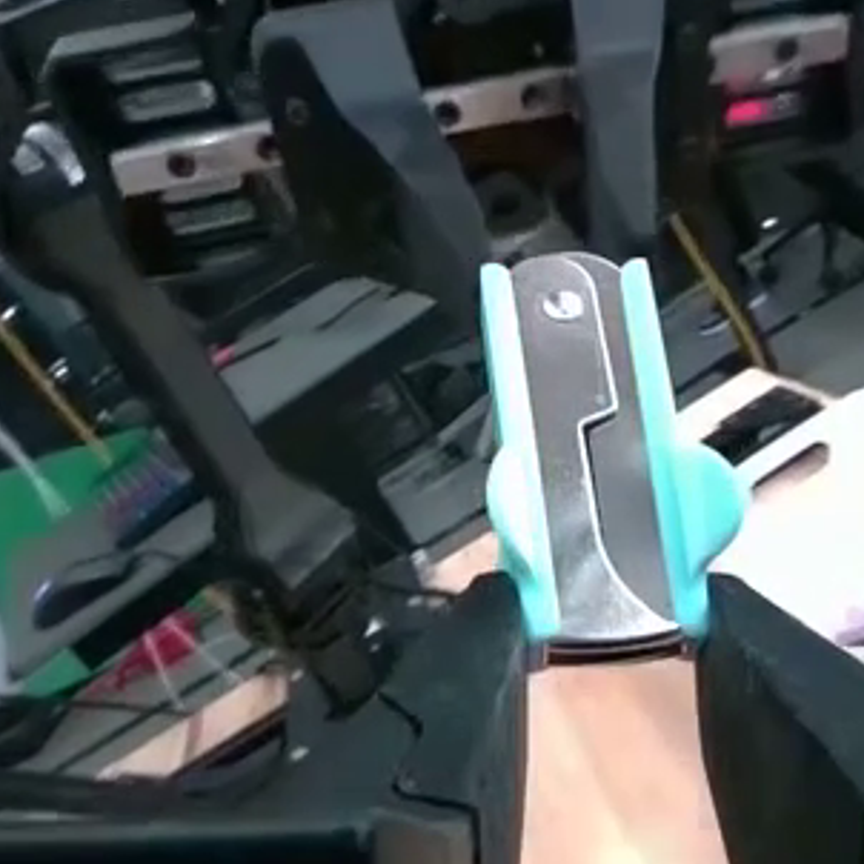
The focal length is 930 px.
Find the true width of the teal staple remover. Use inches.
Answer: Roughly 1.0 inches
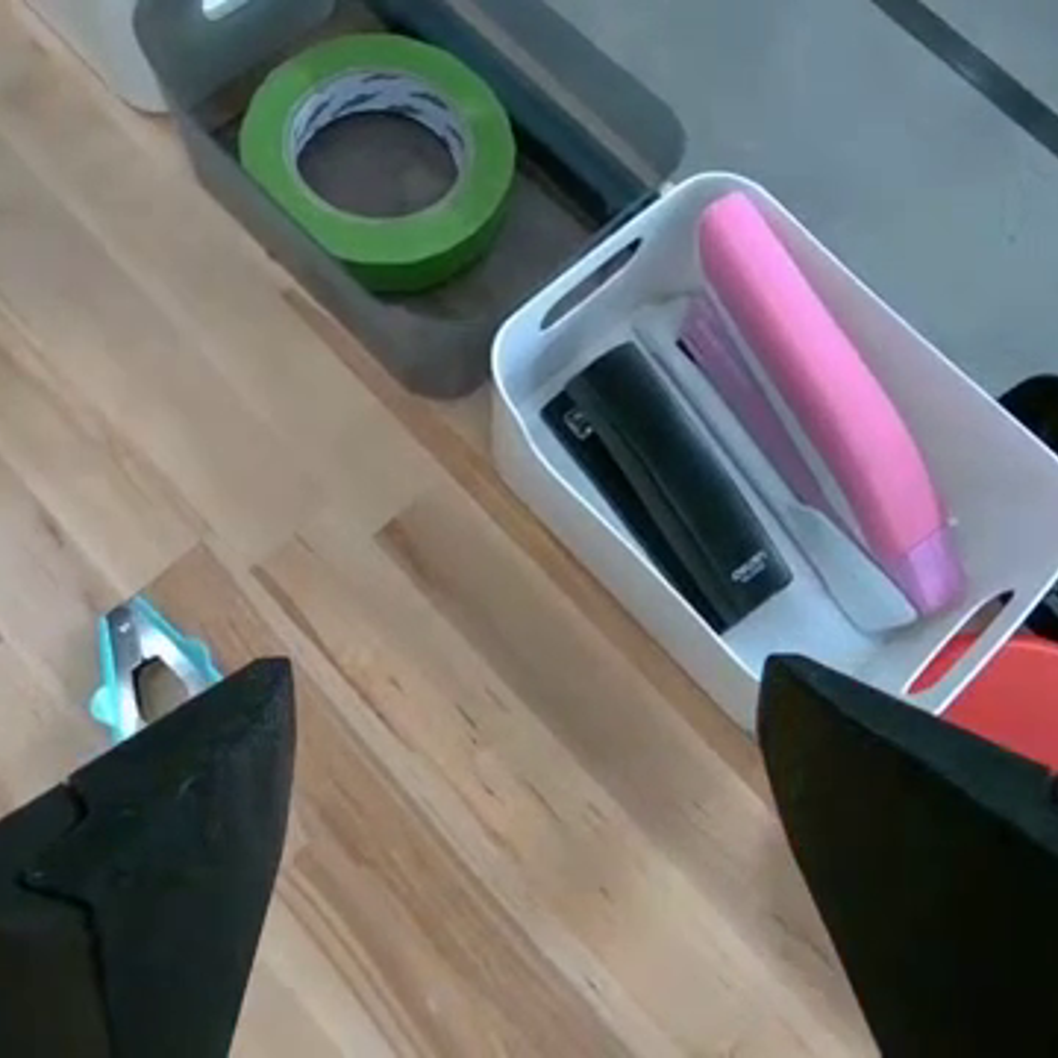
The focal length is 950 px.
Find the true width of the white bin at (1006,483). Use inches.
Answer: Roughly 7.9 inches
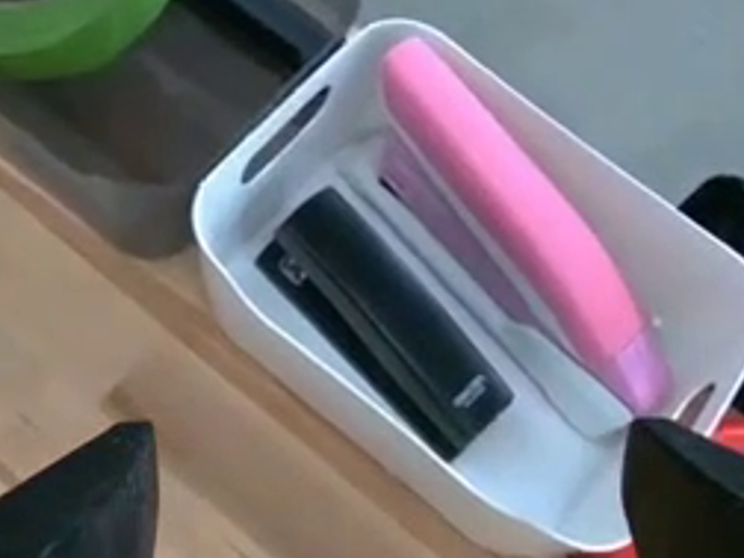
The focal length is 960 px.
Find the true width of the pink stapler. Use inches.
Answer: Roughly 2.0 inches
